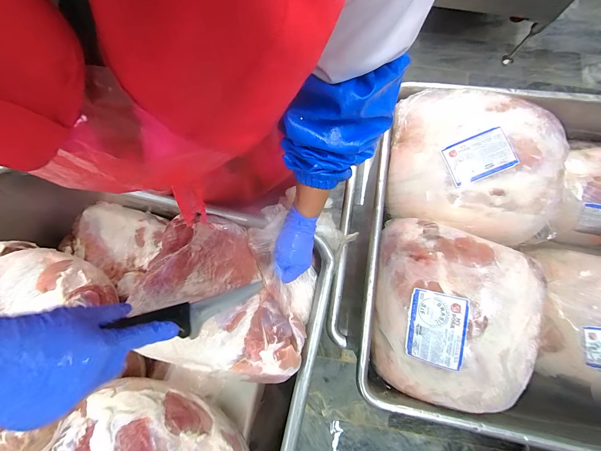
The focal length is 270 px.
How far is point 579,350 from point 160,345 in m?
0.76

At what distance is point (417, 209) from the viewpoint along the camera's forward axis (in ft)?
1.75

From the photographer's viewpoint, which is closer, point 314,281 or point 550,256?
point 314,281

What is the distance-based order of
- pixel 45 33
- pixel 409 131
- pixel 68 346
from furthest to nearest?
pixel 409 131, pixel 68 346, pixel 45 33

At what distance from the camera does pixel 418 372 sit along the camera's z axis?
425 mm

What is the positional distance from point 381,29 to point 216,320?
1.206 ft

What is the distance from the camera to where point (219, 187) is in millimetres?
410

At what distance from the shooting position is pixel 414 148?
1.725 feet

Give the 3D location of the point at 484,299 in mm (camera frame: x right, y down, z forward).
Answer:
(267, 107, 391)

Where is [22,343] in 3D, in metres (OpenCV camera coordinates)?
(-0.189, 0.080, 0.183)

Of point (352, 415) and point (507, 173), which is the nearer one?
point (507, 173)

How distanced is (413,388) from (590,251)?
1.702 feet

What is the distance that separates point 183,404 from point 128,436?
0.09m

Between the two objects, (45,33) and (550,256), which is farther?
(550,256)

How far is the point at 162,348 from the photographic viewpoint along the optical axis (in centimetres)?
35.4

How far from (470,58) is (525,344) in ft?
5.58

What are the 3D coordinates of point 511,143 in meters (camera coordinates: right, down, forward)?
(0.374, -0.144, 0.477)

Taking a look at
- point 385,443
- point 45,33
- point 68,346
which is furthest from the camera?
point 385,443

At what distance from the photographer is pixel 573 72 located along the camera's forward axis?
1.35 m

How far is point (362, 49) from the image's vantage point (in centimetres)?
22.2

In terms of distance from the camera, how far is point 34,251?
504mm

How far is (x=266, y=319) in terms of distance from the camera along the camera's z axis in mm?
390

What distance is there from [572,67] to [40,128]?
6.775 feet
